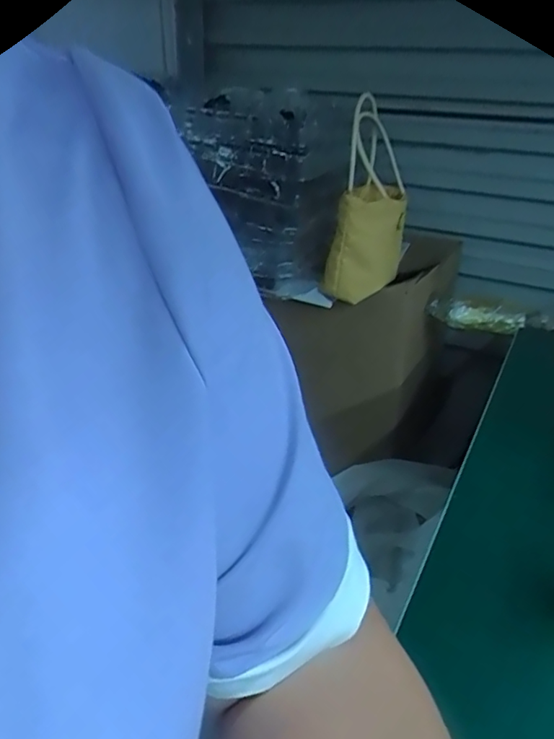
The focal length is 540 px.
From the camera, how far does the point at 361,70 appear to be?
0.865 m

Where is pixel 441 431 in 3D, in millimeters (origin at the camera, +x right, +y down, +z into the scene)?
(306, 116, 1005)

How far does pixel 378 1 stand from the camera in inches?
35.13

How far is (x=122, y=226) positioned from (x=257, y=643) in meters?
0.162

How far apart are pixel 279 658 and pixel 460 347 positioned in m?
0.870

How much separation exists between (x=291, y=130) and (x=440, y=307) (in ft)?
1.126

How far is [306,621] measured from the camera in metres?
0.222

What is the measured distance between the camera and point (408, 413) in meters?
1.053

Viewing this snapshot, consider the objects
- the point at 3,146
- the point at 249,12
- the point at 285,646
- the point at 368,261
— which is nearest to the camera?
the point at 3,146

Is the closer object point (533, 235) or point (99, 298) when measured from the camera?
point (99, 298)

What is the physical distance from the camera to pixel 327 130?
0.775 metres

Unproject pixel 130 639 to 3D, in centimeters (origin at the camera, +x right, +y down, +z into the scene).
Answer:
(-4.2, 7.7, 15.5)

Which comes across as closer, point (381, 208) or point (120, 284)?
point (120, 284)

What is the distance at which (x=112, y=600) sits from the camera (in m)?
0.152

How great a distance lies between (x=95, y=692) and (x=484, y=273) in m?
1.014

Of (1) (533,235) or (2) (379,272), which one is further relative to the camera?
(1) (533,235)

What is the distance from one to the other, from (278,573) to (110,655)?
0.075 meters

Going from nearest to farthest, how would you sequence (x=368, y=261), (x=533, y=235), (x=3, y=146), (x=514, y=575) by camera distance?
(x=3, y=146) < (x=514, y=575) < (x=368, y=261) < (x=533, y=235)

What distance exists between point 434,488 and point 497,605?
36.7 cm

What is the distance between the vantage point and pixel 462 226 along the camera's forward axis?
3.207ft

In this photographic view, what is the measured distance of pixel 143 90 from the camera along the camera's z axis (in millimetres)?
182

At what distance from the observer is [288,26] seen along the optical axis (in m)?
1.048

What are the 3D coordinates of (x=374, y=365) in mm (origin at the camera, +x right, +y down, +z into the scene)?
(148, -6, 821)
